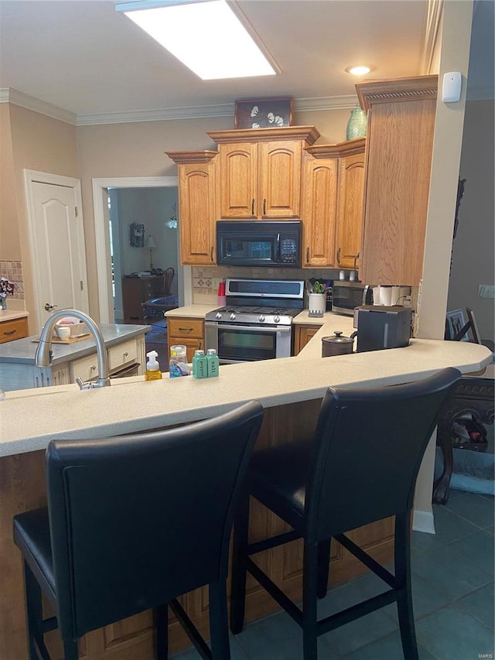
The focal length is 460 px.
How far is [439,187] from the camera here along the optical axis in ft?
6.79

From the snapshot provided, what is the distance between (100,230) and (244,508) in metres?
3.93

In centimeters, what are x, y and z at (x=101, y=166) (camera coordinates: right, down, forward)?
(-149, -167, 466)

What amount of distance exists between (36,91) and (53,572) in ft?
13.4

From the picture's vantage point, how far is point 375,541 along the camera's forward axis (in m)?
2.04

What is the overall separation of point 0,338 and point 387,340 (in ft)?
10.7

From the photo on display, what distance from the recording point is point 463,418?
2.90m

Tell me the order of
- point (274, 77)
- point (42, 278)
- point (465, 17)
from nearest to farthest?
1. point (465, 17)
2. point (274, 77)
3. point (42, 278)

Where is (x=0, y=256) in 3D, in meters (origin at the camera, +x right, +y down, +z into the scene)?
(-2.27, -0.67, 4.18)

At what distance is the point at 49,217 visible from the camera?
439 centimetres

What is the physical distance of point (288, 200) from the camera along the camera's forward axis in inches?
153

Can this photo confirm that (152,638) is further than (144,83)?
No

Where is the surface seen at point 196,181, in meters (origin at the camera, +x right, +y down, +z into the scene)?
(-0.46, -1.33, 4.07)

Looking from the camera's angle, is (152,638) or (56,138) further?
(56,138)

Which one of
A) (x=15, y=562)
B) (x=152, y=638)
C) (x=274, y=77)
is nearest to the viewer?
(x=15, y=562)

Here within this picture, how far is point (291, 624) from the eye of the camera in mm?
1761

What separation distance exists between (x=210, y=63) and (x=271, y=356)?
7.22 ft

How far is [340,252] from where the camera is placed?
151 inches

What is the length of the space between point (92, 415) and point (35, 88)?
12.0 ft

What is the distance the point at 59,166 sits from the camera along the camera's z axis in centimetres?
447

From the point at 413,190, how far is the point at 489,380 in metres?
1.16

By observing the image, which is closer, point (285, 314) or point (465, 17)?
point (465, 17)

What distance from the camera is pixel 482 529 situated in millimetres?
2375
